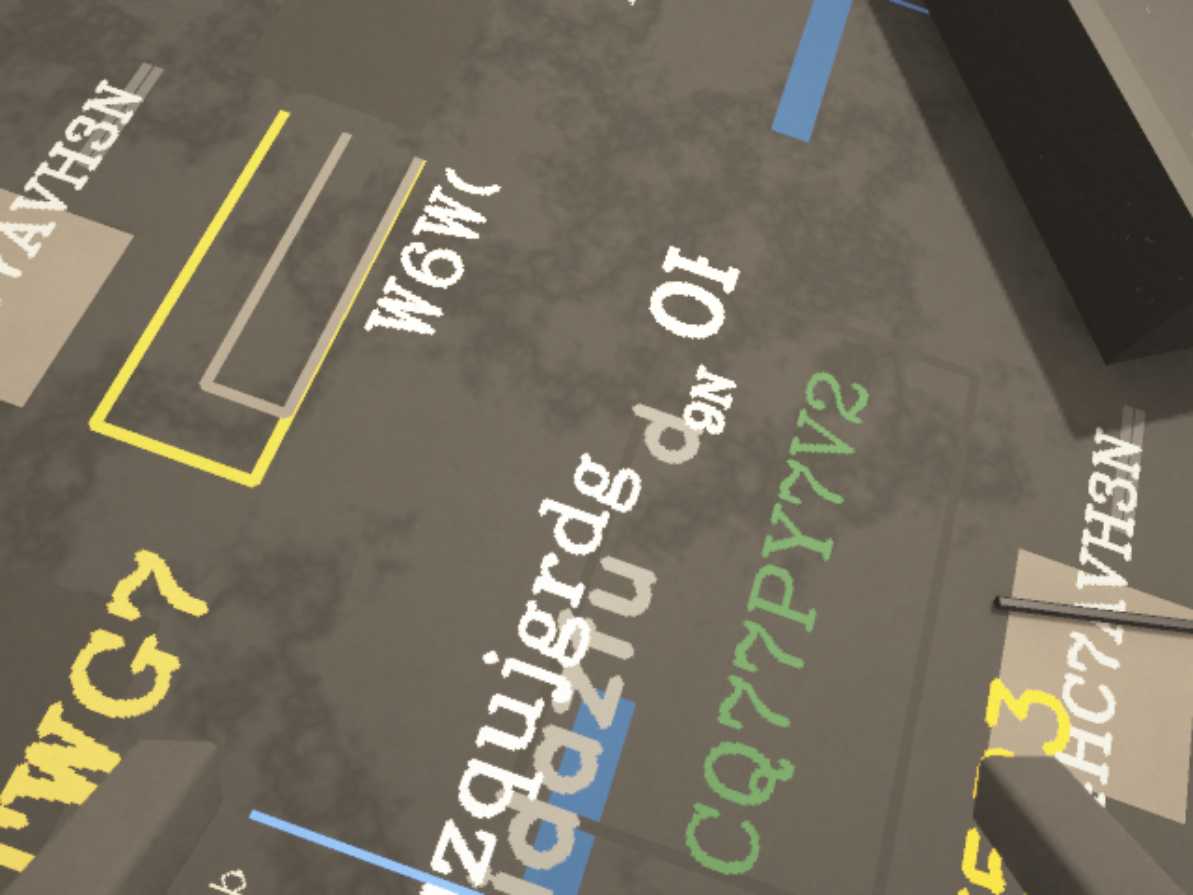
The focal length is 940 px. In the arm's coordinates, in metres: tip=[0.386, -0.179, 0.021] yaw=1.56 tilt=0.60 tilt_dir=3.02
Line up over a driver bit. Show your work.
Driver bit: at (1093, 614)
Where the gripper would land if it went straight down: (555, 798)
Error right in the image ≈ 0.126 m
Error up in the image ≈ 0.042 m
Image right, in the arm's axes = (cos(yaw), sin(yaw)) = (cos(1.56), sin(1.56)) = (0.011, 1.000)
Image up, in the arm's axes = (-sin(yaw), cos(yaw)) = (-1.000, 0.011)
Move = error right * image right + error up * image up = 0.126 * (0.011, 1.000) + 0.042 * (-1.000, 0.011) = (-0.041, 0.126) m
Target = tip + move = (0.386, -0.179) + (-0.041, 0.126) = (0.345, -0.053) m
Distance to move = sqrt((-0.041)^2 + 0.126^2) = 0.133 m
Lined up to begin with (within 0.02 m)? 0.133 >= 0.02, so no
